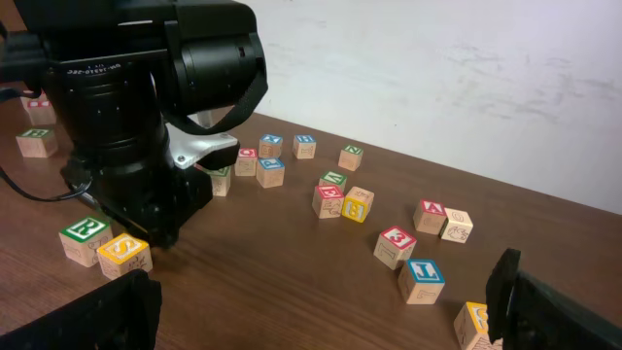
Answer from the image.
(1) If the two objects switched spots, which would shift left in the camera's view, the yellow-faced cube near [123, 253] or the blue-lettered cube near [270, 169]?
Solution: The blue-lettered cube
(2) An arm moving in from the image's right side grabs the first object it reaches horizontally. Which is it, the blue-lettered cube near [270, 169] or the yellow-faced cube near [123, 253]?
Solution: The blue-lettered cube
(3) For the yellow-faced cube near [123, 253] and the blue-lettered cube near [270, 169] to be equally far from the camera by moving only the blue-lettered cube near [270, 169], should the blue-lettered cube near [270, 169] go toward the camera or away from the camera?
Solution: Toward the camera
